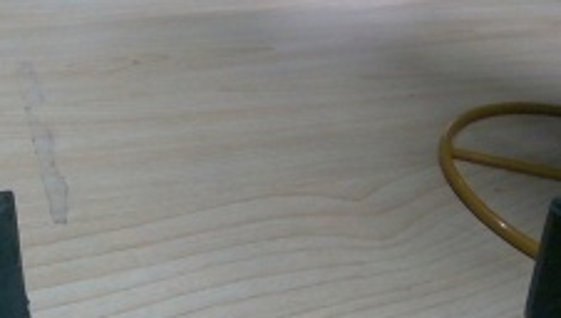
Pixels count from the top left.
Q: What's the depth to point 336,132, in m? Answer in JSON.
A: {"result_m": 0.280}
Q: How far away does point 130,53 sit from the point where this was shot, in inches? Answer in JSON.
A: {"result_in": 13.1}
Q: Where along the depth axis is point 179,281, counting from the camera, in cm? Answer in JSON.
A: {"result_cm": 17.8}
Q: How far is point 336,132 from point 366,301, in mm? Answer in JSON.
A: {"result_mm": 115}
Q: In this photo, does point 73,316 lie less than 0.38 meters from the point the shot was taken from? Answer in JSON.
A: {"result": true}
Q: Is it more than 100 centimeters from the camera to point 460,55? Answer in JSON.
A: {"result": false}
